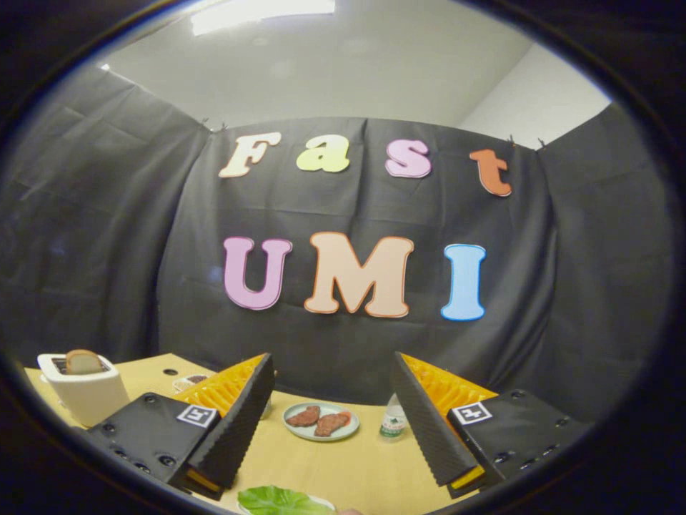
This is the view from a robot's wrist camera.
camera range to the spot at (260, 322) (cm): 77
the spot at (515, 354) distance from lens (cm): 60
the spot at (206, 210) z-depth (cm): 87
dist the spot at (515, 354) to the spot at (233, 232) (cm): 120
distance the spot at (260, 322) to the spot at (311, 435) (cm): 48
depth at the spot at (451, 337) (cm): 68
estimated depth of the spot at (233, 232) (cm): 84
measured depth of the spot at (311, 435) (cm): 41
